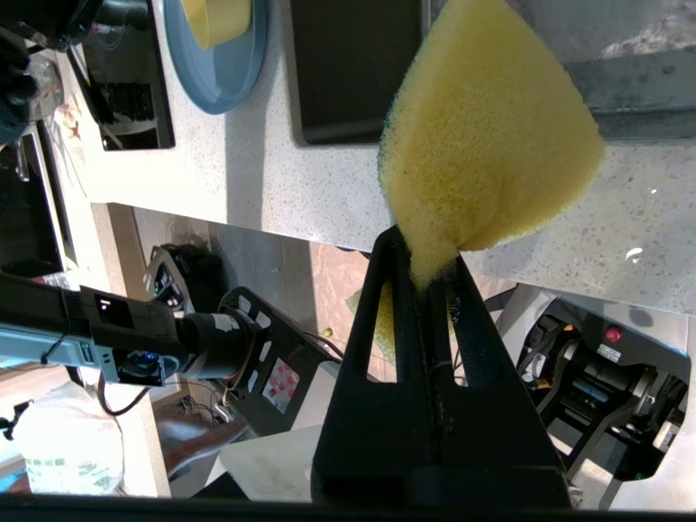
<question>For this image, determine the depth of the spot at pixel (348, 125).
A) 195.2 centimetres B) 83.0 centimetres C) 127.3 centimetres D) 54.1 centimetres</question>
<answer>D)</answer>
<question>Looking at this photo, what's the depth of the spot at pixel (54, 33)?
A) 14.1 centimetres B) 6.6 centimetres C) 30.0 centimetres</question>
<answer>C)</answer>
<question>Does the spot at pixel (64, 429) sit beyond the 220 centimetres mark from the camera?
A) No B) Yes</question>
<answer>A)</answer>
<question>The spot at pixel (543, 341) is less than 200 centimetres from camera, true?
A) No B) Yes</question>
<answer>B)</answer>
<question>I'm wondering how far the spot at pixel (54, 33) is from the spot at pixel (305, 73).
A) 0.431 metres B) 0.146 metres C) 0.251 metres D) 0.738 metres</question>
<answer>C)</answer>
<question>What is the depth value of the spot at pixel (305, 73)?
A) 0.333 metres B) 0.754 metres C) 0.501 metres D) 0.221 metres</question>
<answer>C)</answer>
